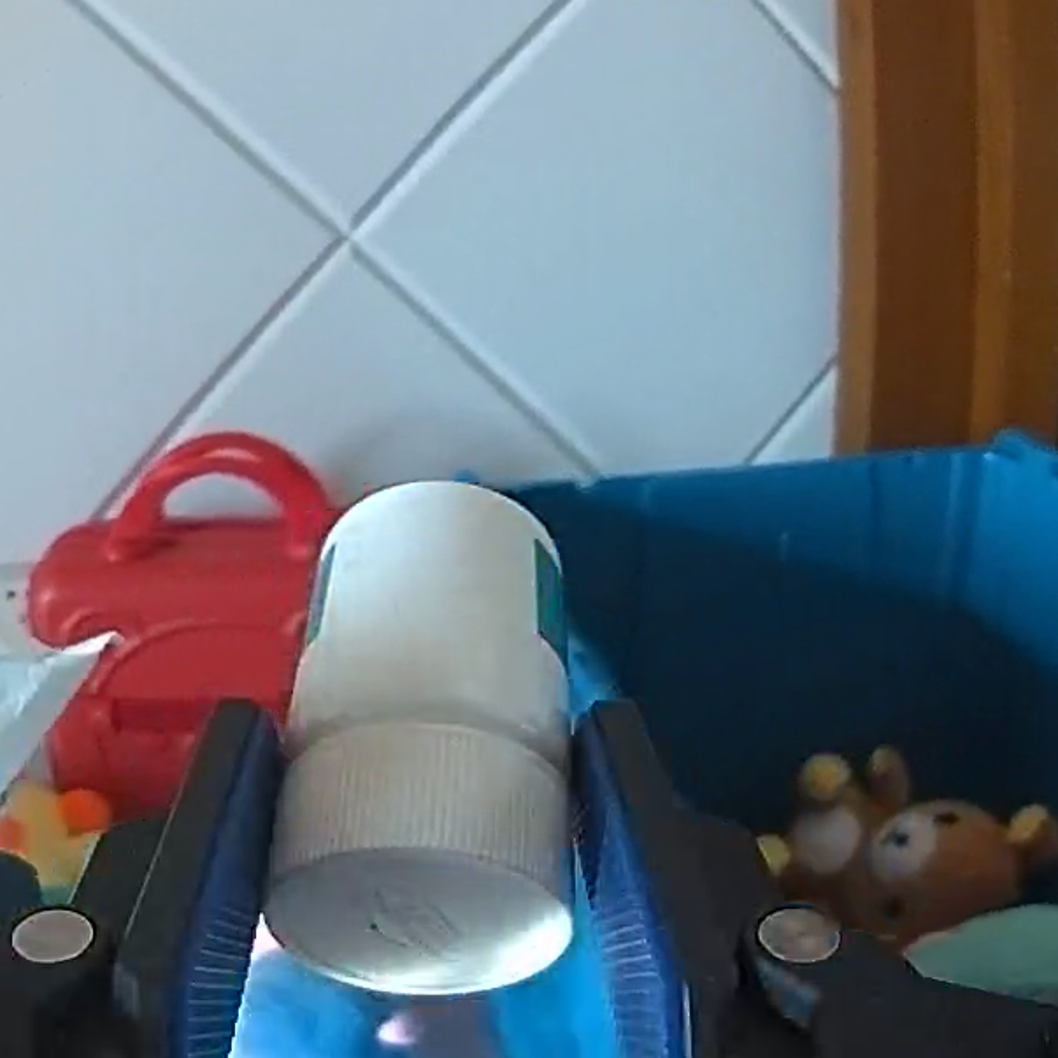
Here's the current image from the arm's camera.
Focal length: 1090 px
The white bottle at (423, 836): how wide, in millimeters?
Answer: 29 mm
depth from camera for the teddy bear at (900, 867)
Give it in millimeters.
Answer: 560 mm, roughly.
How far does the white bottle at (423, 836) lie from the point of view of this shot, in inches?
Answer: 3.8 in, roughly.
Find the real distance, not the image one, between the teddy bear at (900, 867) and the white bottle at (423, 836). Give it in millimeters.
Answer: 581 mm or so.
